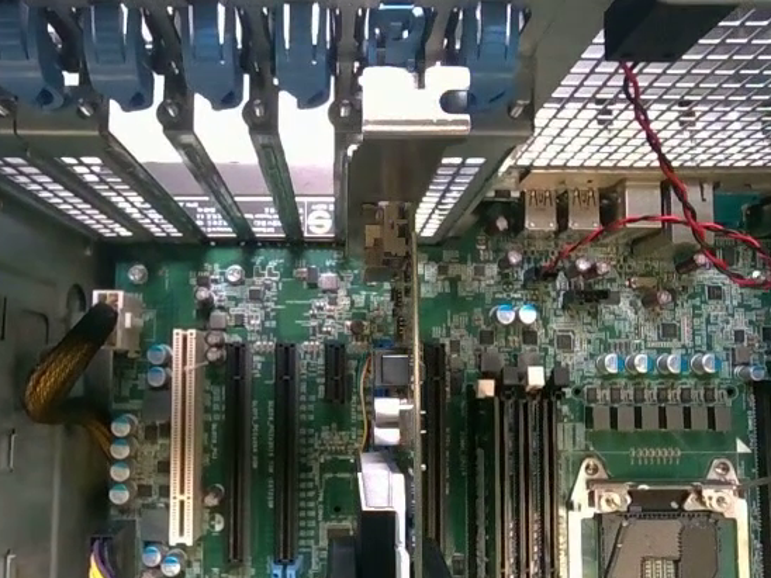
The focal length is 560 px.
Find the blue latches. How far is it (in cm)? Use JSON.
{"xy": [215, 56], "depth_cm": 11.6}
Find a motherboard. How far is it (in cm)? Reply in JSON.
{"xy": [284, 296], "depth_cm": 23.9}
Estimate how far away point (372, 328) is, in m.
0.238
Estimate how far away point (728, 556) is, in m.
0.231
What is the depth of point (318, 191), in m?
0.179
